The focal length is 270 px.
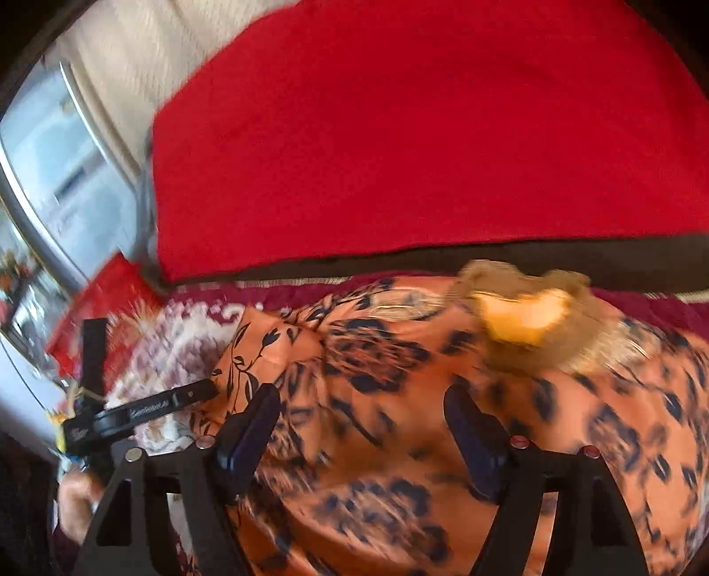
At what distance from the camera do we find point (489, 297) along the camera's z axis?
0.22m

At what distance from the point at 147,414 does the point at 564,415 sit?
1.088 ft

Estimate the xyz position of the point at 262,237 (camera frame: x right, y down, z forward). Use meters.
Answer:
(-0.160, -0.089, 0.453)

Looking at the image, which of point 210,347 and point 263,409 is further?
point 210,347

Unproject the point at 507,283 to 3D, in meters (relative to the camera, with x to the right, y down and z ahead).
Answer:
(0.140, -0.006, 0.222)

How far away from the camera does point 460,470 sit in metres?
0.13

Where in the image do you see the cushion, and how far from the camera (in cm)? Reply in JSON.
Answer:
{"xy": [399, 133], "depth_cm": 31.4}

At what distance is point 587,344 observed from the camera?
15.9cm

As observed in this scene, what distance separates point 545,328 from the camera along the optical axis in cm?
18.4

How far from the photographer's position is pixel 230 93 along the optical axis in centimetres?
37.4

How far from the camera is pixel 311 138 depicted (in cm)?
36.7

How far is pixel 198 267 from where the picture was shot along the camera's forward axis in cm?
53.6

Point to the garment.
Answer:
(399, 421)

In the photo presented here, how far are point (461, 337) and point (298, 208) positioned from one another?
1.044ft

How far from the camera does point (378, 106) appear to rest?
0.32 m

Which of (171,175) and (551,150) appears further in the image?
(171,175)

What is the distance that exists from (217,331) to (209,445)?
0.33 metres

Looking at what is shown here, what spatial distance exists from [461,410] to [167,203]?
0.70m
